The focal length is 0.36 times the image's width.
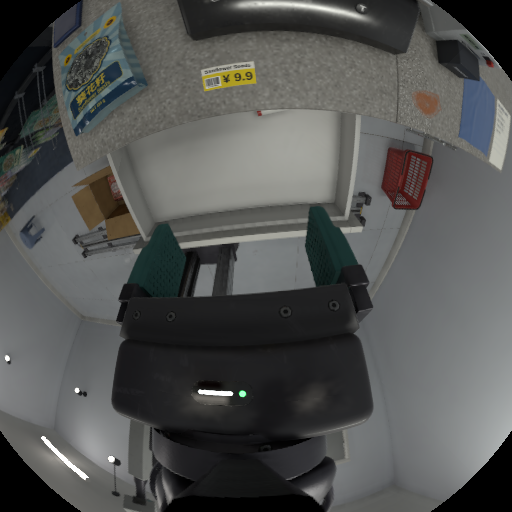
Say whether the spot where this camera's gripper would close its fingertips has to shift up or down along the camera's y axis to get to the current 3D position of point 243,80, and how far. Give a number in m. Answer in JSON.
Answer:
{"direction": "up", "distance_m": 0.221}

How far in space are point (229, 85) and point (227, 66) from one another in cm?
3.1

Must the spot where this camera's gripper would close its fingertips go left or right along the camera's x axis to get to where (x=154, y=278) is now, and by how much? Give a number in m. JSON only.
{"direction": "left", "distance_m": 0.047}

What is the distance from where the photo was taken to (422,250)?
1118mm

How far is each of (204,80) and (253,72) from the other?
0.220 ft

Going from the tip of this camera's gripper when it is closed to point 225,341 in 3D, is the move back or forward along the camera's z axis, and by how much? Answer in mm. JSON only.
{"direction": "back", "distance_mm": 73}

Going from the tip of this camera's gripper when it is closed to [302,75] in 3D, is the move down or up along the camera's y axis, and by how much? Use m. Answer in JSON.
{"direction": "up", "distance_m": 0.233}

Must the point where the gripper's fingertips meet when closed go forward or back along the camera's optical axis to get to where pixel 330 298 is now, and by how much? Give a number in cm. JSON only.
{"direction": "back", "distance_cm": 6.7}

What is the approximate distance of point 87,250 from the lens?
4.746 feet

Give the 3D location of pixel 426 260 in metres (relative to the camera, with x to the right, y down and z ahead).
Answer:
(1.391, 0.037, 1.075)

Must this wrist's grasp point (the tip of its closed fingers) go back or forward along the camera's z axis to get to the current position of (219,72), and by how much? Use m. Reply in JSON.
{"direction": "forward", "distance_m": 0.031}

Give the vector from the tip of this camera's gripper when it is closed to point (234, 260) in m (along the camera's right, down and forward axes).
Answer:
(-0.133, 0.045, 1.117)

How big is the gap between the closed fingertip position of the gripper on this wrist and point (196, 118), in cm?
21.1

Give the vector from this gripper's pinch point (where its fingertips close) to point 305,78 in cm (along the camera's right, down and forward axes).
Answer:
(8.0, -23.0, 3.8)

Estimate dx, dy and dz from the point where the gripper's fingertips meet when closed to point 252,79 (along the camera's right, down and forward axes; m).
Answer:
(0.007, -0.222, 0.041)

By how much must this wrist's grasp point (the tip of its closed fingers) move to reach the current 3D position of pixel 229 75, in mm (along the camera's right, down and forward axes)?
(-24, -227, 35)

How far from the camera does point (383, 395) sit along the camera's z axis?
1.45 m

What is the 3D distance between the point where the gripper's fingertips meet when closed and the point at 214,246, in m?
1.07

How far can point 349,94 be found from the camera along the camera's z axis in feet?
0.58

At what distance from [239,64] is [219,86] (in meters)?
0.04
